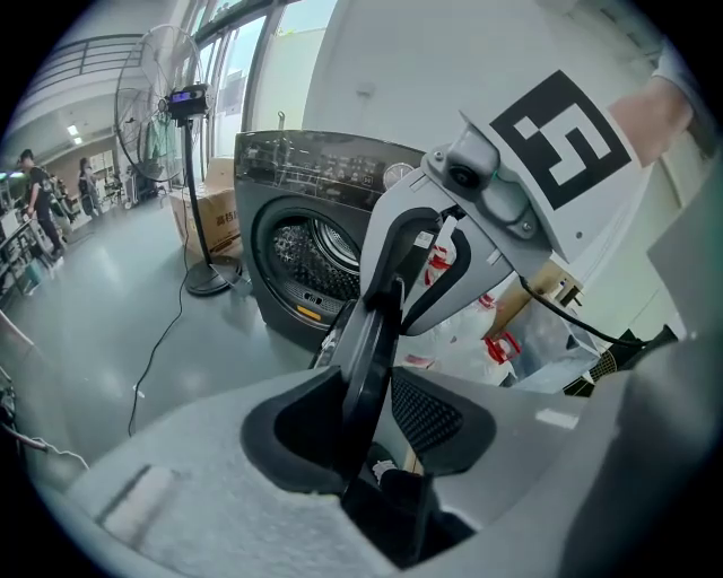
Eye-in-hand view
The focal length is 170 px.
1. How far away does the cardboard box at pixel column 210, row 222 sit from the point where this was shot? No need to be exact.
92 cm
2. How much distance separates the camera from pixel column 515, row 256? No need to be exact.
8 cm
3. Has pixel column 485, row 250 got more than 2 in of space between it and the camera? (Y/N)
Y
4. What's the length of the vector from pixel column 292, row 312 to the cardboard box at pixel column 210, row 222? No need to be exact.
99 cm
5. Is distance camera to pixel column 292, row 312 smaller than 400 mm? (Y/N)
N
